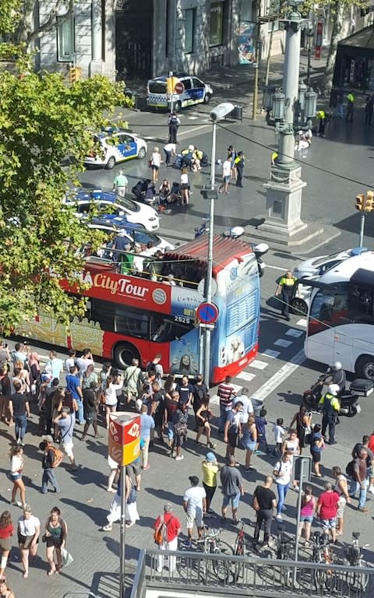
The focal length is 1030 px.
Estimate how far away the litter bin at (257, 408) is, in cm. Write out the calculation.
Edges: (253, 398), (257, 416)
Physical span ≈ 39.8 cm
Span in pixels = √((257 − 253)² + (416 − 398)²) = 18 px
Depth = focal length × physical span / span in pixels = 1030 × 39.8 / 18 = 2277.4 cm
